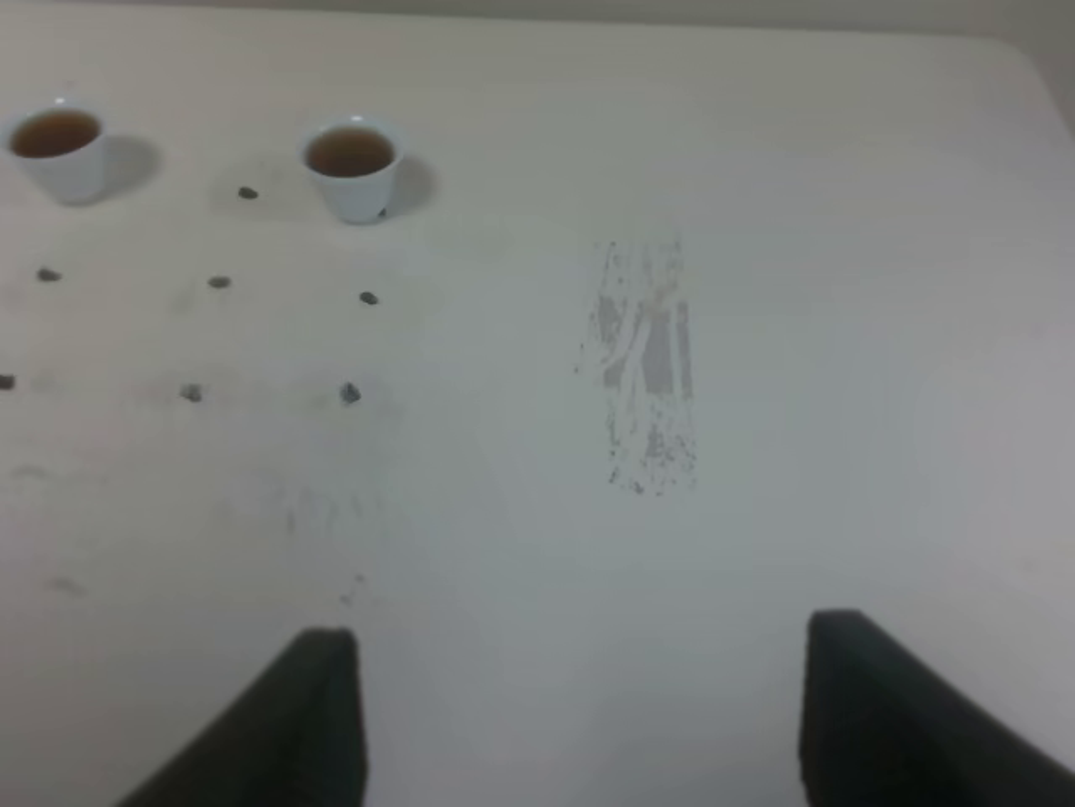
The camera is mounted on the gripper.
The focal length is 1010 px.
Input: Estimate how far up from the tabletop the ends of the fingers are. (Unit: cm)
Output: I'd estimate 25.2 centimetres.
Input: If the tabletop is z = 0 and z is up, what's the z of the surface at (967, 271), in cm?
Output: It's 0.0 centimetres up.
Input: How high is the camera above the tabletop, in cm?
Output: The camera is at 36.3 centimetres.
